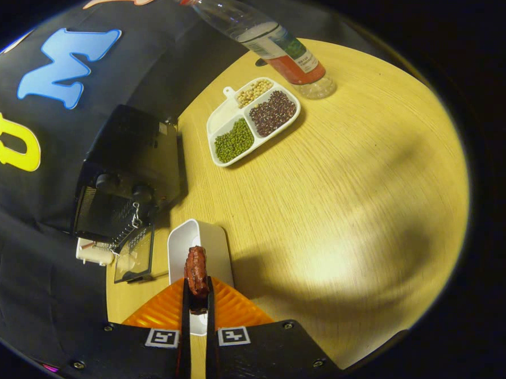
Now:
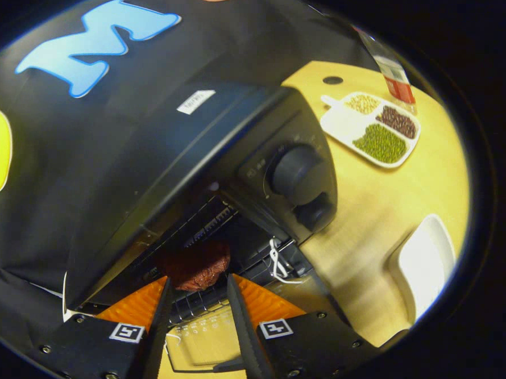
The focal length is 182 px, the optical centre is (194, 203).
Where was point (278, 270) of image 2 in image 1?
[134, 220]
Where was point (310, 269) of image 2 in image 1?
[152, 221]
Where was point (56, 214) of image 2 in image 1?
[75, 178]
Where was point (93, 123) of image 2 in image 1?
[85, 125]
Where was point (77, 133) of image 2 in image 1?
[77, 132]
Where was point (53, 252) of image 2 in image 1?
[75, 202]
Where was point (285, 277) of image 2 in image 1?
[140, 221]
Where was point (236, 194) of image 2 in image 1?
[94, 186]
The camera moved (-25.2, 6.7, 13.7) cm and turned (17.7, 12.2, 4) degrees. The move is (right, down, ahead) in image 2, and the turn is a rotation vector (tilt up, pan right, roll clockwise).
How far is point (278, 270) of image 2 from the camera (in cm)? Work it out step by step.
Same point in image 1: (134, 220)
Lens distortion: too large to triangulate
Depth ≈ 15.3 cm
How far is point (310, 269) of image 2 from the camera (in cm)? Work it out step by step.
Same point in image 1: (152, 221)
Lens distortion: too large to triangulate
Depth ≈ 14.3 cm
